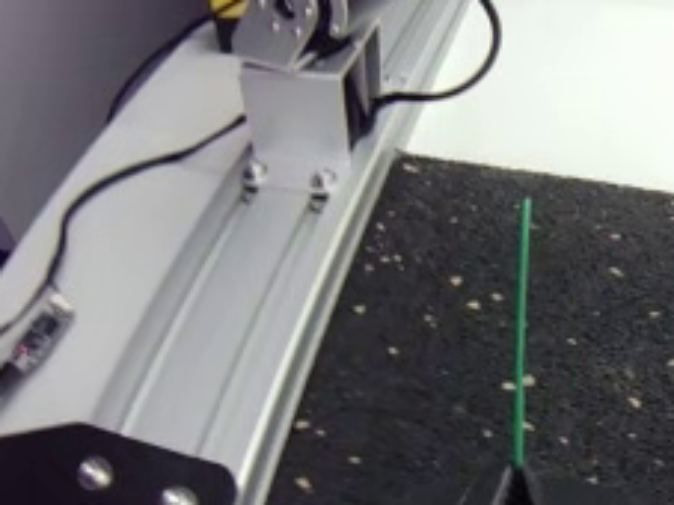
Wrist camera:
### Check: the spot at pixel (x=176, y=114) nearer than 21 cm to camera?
No.

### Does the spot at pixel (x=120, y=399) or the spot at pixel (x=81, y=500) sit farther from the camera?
The spot at pixel (x=120, y=399).

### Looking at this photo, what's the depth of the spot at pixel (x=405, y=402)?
Around 28.5 cm.

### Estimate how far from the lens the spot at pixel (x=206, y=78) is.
Around 51.9 cm.

